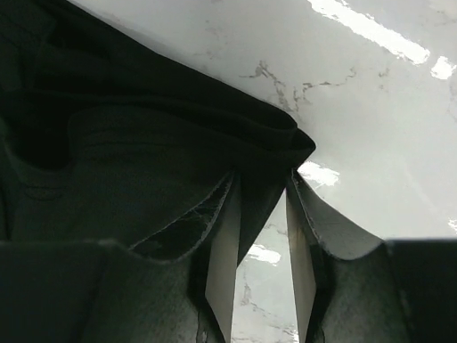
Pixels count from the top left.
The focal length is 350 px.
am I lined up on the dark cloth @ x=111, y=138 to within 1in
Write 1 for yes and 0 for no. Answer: 0
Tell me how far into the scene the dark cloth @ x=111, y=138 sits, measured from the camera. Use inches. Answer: 5.5in
